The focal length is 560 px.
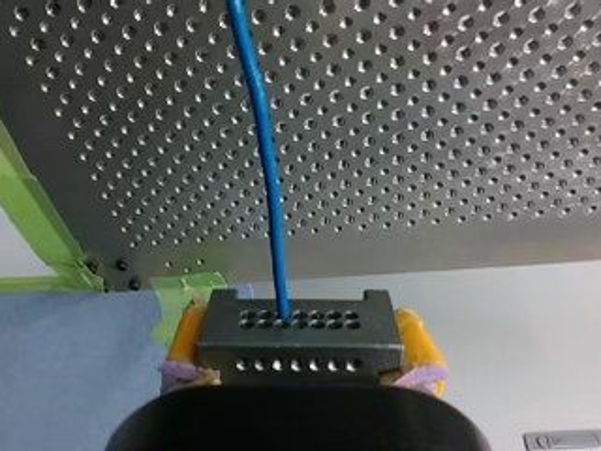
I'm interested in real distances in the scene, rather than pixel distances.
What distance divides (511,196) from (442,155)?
0.074 m

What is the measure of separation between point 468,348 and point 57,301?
50.9cm

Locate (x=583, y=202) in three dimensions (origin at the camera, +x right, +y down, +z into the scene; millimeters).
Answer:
(222, -18, 449)

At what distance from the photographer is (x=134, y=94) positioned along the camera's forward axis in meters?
0.380

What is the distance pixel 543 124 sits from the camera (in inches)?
15.58

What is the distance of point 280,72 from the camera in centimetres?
36.6

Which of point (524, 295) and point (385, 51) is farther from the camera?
point (524, 295)

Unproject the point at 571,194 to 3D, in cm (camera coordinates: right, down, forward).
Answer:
(21.0, -2.4, 44.2)

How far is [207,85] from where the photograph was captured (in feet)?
1.237

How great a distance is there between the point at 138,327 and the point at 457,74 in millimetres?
461

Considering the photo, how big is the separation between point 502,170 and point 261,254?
8.32 inches

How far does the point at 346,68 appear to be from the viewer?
36.3cm

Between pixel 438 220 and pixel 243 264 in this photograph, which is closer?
pixel 438 220

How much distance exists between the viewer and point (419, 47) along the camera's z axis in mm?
352

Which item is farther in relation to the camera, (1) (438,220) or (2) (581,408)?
(2) (581,408)

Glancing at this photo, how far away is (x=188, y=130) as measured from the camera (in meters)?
0.402

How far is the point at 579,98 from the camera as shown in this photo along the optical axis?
0.378m

